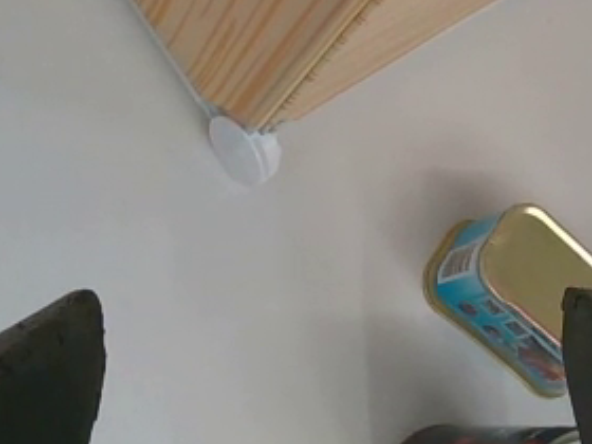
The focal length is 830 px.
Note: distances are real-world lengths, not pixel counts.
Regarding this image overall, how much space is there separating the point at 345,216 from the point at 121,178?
0.350 ft

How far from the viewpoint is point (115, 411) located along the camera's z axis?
342 mm

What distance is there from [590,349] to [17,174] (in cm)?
27.7

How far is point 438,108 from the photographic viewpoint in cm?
42.9

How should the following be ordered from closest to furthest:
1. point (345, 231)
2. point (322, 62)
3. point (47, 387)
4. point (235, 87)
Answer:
point (47, 387) < point (322, 62) < point (235, 87) < point (345, 231)

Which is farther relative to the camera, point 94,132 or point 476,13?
point 476,13

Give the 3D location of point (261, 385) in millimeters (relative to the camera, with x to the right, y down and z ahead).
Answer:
(-15, 72, 365)

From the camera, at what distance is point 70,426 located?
0.438 ft

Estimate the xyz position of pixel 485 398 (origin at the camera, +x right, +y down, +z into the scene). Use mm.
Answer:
(93, 87, 402)

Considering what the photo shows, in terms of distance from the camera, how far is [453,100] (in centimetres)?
43.3

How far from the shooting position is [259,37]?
305 millimetres

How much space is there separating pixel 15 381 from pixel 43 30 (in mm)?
285

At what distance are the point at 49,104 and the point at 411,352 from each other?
0.200 metres

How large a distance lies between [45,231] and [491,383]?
0.222 metres

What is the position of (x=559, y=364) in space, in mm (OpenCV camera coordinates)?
(122, 66, 376)

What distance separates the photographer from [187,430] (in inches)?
13.78

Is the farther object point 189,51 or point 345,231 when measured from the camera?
point 345,231

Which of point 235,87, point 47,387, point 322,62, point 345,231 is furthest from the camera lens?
point 345,231

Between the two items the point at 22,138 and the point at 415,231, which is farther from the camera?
the point at 415,231

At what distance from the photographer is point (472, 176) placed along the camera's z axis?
1.402 feet

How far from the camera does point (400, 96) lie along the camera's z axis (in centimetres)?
42.3

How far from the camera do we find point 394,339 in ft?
1.285

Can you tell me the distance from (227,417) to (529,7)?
0.287 meters
